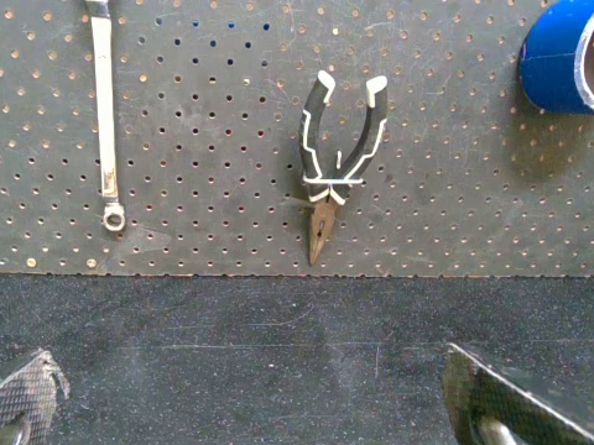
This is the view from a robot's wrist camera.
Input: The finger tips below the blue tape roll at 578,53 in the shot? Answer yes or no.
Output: Yes
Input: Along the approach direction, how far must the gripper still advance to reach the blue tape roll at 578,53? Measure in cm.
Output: 23.1 centimetres
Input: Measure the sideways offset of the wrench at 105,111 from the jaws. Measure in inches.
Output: Left: 4.4 inches
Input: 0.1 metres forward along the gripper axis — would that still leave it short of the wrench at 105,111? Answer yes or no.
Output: Yes
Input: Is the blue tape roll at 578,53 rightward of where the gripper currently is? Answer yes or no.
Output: Yes
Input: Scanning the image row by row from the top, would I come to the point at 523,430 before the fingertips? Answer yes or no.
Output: No
